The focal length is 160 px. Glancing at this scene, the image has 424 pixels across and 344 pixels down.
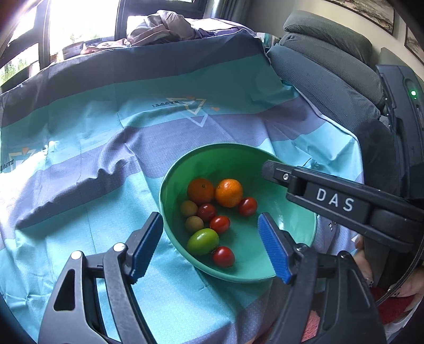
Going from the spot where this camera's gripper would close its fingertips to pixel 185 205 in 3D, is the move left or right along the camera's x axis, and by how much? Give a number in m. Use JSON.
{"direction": "left", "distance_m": 0.040}

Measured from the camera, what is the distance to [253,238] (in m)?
0.23

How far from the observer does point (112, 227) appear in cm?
20.2

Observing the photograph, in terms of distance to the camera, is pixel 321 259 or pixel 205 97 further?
pixel 205 97

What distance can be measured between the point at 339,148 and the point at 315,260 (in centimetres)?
52.7

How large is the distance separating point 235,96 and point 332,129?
38.7 centimetres

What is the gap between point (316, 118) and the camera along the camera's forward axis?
513 millimetres

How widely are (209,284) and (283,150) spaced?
1.299 feet

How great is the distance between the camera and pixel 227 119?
0.47 meters

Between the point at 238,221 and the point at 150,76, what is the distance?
530 millimetres

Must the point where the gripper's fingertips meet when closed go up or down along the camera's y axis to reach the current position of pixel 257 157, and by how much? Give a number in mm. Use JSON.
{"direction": "up", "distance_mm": 61}

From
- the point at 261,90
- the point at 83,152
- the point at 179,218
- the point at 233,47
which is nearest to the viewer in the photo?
the point at 179,218

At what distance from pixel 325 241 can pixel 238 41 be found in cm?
67.3

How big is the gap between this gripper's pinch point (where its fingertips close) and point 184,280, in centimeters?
10.5

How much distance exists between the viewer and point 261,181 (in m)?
0.27

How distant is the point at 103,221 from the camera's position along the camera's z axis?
0.671 feet

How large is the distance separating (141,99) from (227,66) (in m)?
0.35

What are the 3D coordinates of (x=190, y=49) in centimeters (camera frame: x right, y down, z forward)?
(-7.9, -43.2, 44.4)

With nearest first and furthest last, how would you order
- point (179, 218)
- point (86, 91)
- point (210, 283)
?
point (210, 283) < point (179, 218) < point (86, 91)

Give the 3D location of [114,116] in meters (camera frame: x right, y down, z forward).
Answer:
(-0.277, -0.160, 0.381)

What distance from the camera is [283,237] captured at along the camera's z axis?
8.6 centimetres

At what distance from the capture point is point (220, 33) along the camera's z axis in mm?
431

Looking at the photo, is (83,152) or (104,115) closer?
(83,152)

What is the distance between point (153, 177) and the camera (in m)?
0.28

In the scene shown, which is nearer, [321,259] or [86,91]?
[321,259]

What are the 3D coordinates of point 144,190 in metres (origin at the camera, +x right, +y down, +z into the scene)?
(-0.099, 0.025, 0.221)

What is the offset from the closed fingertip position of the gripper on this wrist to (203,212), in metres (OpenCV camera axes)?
(-0.013, 0.021, 0.096)
